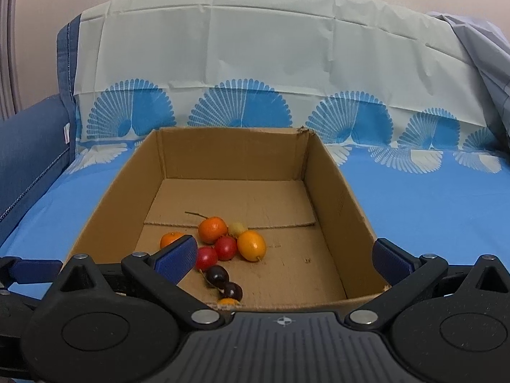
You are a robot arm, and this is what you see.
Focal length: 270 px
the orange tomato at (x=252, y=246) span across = 41mm.
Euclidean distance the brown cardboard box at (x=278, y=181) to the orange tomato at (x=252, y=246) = 199mm.
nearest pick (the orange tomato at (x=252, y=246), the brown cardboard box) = The orange tomato.
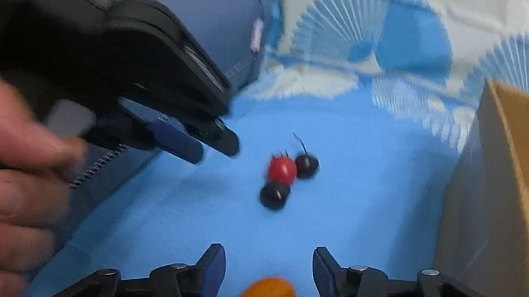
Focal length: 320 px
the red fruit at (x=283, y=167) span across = 28mm.
